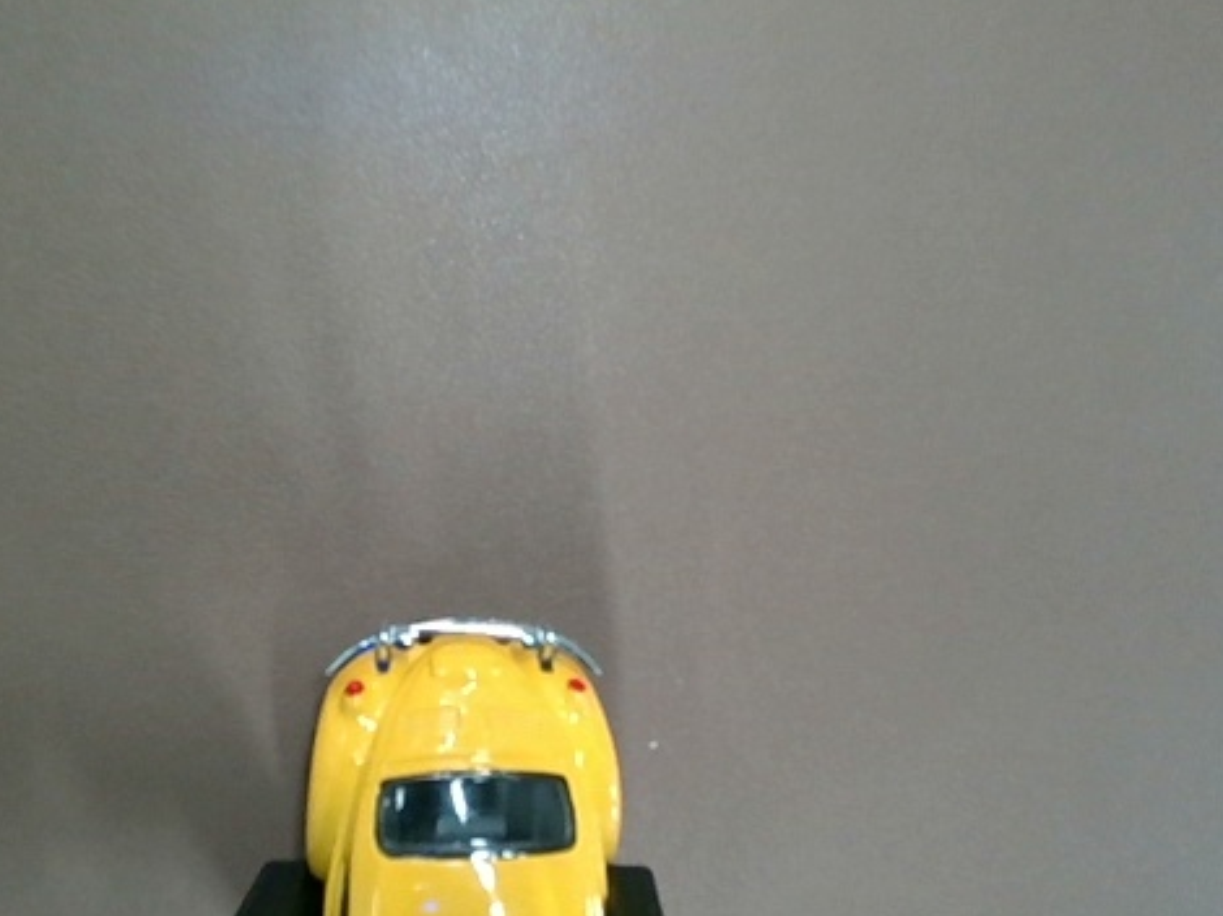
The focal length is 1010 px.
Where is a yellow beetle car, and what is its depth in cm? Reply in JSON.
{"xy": [461, 831], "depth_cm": 13.6}
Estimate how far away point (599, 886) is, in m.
0.14
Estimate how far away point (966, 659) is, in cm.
18.8
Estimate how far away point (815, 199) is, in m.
0.18
